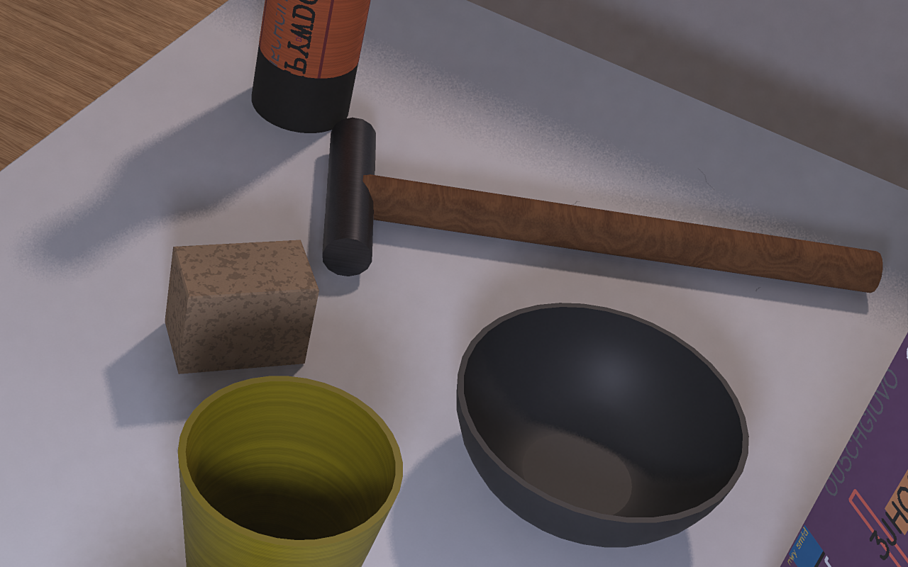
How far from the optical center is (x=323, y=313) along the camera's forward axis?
810 mm

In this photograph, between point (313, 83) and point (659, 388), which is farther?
point (313, 83)

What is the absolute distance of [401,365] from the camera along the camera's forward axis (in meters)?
0.793

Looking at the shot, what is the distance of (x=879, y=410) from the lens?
0.587m

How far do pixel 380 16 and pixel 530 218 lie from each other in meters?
0.239

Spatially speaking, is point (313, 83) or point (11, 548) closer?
point (11, 548)

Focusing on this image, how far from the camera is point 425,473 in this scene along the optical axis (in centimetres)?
74.1

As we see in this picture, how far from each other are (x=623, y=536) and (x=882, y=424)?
0.463 feet

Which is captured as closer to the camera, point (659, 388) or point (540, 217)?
point (659, 388)

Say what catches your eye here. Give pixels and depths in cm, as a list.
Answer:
- bowl [599,424]: 78.2 cm
- box [240,305]: 73.7 cm

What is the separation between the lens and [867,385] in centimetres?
85.6

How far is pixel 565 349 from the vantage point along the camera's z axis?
0.782 meters

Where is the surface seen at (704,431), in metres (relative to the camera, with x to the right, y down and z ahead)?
(0.122, 0.073, 0.758)

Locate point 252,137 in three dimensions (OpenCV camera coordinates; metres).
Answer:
(-0.119, -0.086, 0.911)

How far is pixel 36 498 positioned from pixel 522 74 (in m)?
0.470

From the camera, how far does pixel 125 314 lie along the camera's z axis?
78.0cm

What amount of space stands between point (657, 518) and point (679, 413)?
10.4cm

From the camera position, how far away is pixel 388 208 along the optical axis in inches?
33.89
